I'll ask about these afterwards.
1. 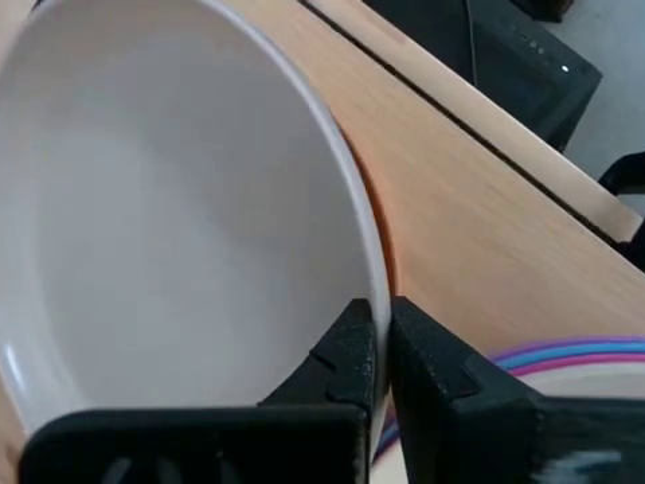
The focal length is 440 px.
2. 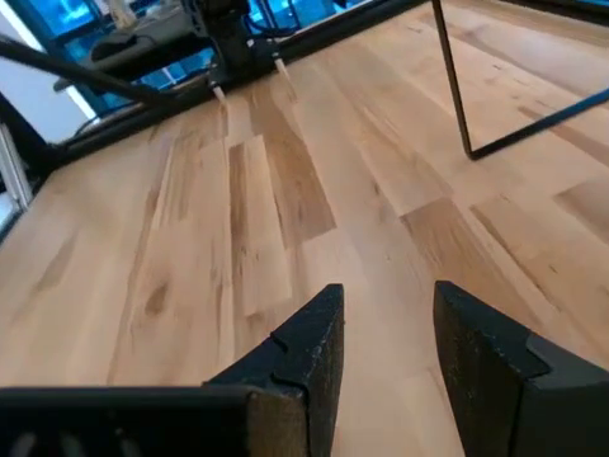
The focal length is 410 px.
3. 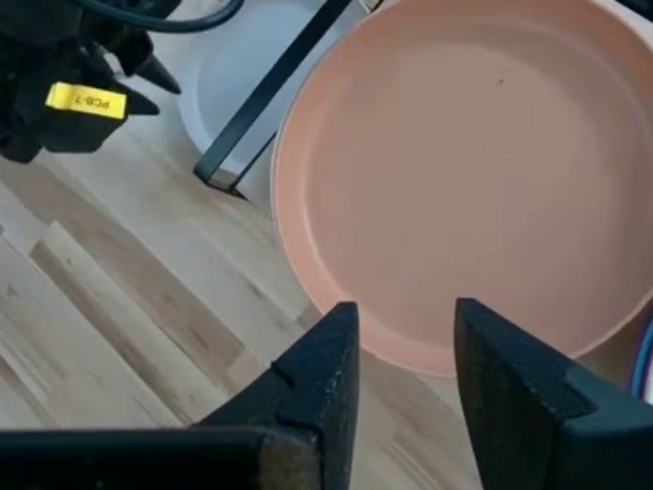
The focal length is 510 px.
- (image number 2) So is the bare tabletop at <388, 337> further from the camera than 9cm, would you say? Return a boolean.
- true
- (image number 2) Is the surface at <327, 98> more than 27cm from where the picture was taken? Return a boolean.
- true
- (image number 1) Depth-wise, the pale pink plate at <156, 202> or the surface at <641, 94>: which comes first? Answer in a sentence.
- It looks like the pale pink plate at <156, 202> is nearer.
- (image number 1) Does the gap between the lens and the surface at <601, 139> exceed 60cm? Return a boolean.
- true
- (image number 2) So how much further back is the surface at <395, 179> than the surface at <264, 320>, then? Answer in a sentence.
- The surface at <395, 179> is farther by 5.7cm.
